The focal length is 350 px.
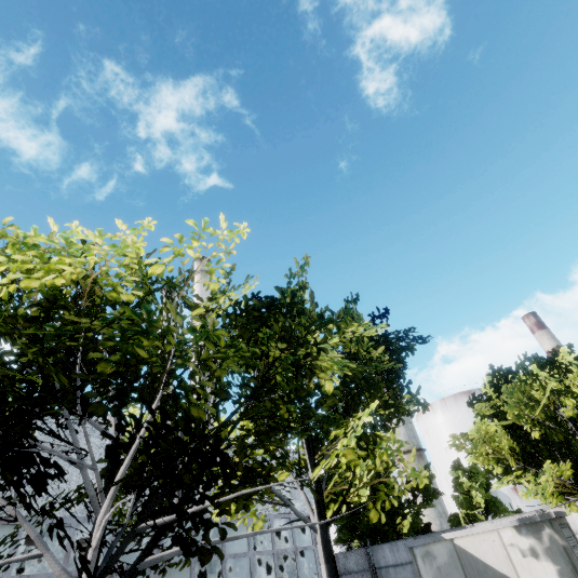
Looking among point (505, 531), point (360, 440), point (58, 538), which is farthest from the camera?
point (505, 531)

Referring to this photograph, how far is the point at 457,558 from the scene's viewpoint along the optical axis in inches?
521

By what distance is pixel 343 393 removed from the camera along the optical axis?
983 cm

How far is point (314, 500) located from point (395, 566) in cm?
1340

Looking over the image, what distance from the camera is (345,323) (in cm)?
482

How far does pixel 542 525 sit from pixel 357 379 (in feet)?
29.3

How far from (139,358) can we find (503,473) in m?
15.6

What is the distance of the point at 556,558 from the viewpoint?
38.1 feet

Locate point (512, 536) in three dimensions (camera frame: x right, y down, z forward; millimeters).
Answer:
(7692, 8571, 12472)

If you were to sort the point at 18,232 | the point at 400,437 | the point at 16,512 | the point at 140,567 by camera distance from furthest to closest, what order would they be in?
the point at 400,437, the point at 16,512, the point at 140,567, the point at 18,232

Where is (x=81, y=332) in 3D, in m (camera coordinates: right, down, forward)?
(-2.78, 0.59, 4.53)

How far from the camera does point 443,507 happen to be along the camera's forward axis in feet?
189

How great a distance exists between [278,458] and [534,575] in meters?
12.2

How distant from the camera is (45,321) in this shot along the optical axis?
4.18 metres

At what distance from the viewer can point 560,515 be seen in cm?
1242

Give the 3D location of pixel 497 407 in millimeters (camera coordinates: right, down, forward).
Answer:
(7988, 4597, 13747)

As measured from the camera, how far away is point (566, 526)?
42.1 ft

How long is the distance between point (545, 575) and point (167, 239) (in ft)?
51.1

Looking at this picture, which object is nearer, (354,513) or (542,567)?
(542,567)

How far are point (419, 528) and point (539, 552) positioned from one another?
40.0ft

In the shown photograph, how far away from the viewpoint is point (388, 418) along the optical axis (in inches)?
374

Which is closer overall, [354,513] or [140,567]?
[140,567]

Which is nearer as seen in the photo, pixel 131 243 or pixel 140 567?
pixel 131 243
